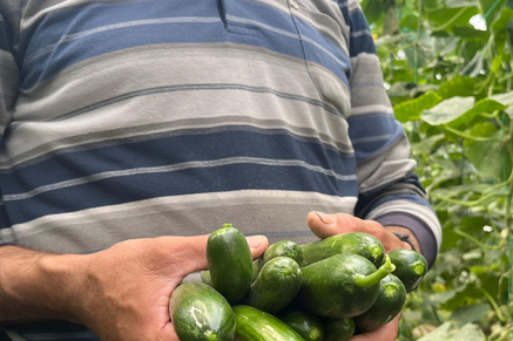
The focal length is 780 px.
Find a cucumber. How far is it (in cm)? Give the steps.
Position in the image: (341, 286)
Edges: (296, 299), (392, 270)
Span in pixels = √((392 − 296)² + (299 − 270)²) = 100 px
Physical span ≈ 8.3 cm
Depth = focal length × physical span / span in pixels = 780 × 8.3 / 100 = 64.7 cm
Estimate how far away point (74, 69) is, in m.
0.777
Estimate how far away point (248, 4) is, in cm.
85.0
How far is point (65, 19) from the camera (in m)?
0.786
